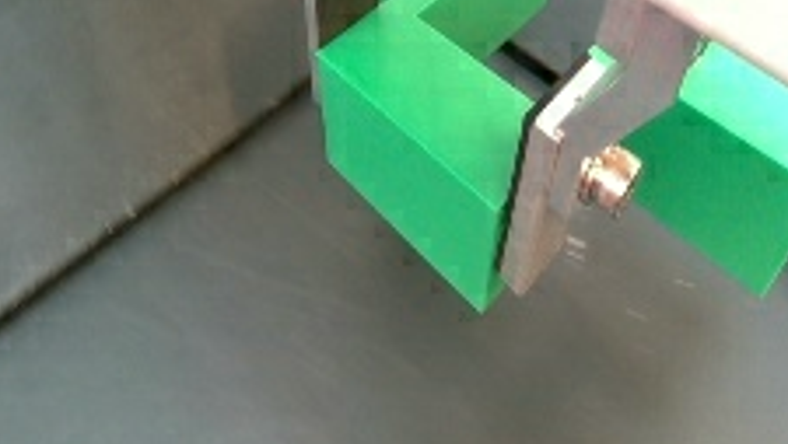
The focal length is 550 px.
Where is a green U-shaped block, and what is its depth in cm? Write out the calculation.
Position in the image: (418, 120)
Opposite edges: (319, 61), (522, 95)
Span in pixels = sqrt((522 - 319)**2 + (95 - 61)**2) = 206 px
Actual span ~ 5.8 cm
Distance from the camera = focal length * actual span / span in pixels = 550 * 5.8 / 206 = 15.5 cm
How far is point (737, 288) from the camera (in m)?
0.221
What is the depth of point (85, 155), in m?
0.217
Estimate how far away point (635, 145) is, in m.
0.164
